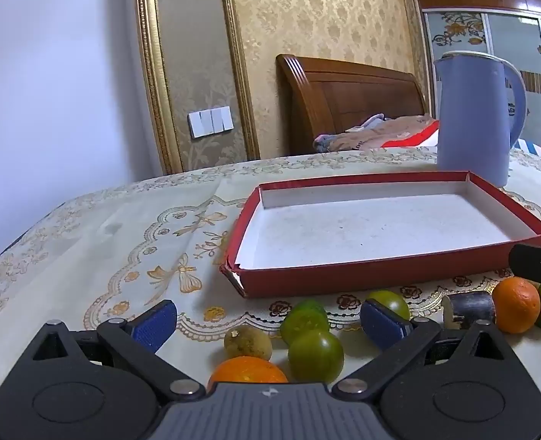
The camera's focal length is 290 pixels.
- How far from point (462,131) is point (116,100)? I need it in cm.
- 96.2 cm
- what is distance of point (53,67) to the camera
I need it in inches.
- 23.6 in
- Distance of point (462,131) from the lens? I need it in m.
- 0.385 m
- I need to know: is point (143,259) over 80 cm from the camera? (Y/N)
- N
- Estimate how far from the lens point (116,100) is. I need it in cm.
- 79.7 cm
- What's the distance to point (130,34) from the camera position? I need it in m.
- 0.735 m
